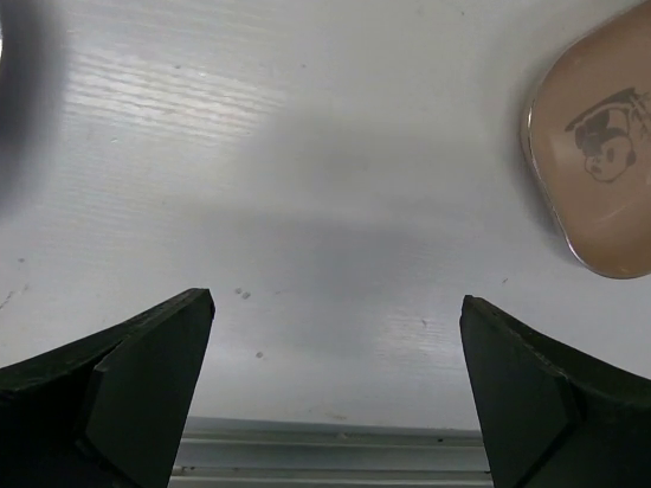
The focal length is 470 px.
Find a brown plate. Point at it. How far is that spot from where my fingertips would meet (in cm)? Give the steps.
Where the fingertips would meet: at (332, 305), depth ~ 14.9 cm
Brown plate: at (626, 127), depth ~ 28.7 cm
Forward = object depth - fingertip depth = 28.7 - 14.9 = 13.8 cm
Right of the fingertips ~ 17.7 cm
Down from the fingertips ~ -9.5 cm
Total distance = sqrt(forward**2 + right**2 + down**2) = sqrt(13.8**2 + 17.7**2 + (-9.5)**2) = 24.4 cm
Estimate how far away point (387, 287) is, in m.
0.285
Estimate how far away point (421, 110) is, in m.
0.263
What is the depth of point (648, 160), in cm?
29.4
